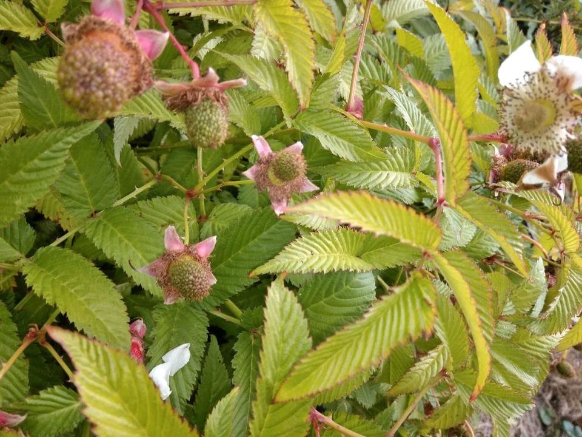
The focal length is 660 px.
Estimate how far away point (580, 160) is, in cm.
19.7
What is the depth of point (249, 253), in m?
0.232
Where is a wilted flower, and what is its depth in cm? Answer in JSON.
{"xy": [202, 107], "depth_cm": 18.7}
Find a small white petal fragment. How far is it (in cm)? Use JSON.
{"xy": [518, 65], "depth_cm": 20.3}
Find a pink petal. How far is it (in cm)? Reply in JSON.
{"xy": [170, 87], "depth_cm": 18.3}
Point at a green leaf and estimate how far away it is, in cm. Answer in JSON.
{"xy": [364, 340], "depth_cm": 18.5}
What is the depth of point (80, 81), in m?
0.158
